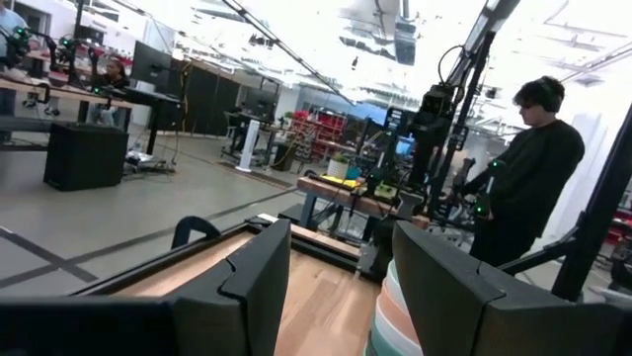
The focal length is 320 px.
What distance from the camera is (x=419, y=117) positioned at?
75.5cm

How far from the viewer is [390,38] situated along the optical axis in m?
5.112

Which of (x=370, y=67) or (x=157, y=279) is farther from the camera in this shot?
(x=370, y=67)

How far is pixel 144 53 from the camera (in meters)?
3.705

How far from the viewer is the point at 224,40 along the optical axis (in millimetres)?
5722

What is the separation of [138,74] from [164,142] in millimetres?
1907

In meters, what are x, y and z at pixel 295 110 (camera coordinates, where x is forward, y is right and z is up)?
(5.948, -0.414, 1.307)

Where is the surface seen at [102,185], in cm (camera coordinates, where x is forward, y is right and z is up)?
(324.1, -220.6, -4.8)

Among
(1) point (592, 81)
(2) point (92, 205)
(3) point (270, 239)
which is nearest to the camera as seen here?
(3) point (270, 239)

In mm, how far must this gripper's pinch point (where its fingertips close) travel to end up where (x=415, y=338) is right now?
207

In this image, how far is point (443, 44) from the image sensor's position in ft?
15.756

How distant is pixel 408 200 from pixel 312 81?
5.335 meters

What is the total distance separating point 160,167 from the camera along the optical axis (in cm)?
433.1

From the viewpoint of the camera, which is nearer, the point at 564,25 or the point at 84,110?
the point at 84,110

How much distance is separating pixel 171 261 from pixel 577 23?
493.8 cm

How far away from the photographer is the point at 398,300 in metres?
0.285

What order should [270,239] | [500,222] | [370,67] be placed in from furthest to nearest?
1. [370,67]
2. [500,222]
3. [270,239]

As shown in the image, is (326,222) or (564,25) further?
(564,25)

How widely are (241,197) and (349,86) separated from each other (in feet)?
8.985

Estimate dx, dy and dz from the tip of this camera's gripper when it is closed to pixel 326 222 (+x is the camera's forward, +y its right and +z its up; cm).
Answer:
(276.9, 6.4, -35.0)

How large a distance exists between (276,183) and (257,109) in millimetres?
1497

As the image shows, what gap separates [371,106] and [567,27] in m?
2.758

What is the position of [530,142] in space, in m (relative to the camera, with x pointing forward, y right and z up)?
(1.647, 1.105, 0.196)

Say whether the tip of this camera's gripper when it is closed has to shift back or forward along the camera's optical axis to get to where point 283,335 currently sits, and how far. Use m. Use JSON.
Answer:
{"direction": "forward", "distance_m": 0.377}

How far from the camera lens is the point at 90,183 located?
309.9 centimetres

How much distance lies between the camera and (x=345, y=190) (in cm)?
194.2

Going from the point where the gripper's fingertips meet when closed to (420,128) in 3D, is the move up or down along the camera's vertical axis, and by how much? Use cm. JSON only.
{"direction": "up", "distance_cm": 14.2}
